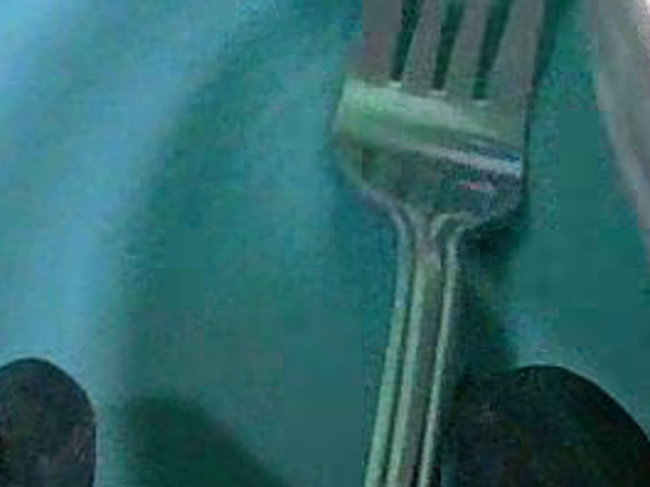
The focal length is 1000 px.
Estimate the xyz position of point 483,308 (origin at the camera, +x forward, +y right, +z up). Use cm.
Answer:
(11.7, 1.8, -0.8)

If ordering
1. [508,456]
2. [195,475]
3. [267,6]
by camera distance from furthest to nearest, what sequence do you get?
1. [267,6]
2. [195,475]
3. [508,456]

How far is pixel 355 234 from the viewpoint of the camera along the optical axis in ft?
0.40

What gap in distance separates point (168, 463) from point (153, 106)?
1.74 inches

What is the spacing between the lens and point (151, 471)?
0.10 meters

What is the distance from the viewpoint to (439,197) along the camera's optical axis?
0.12 m

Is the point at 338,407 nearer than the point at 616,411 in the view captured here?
No

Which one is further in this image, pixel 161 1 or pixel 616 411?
pixel 161 1

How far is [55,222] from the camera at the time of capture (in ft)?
0.38

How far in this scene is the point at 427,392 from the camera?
0.11m

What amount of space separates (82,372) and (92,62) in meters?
0.04

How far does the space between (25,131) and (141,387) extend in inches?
1.32

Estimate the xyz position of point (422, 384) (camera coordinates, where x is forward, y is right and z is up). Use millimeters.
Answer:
(110, 10, -15)

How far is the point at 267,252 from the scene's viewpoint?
0.12m

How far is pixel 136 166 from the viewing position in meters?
0.12

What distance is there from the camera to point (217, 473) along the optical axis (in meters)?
0.10

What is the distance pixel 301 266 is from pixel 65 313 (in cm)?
2.8

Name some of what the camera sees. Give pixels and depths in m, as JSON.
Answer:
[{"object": "silver fork", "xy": [412, 350], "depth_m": 0.112}]
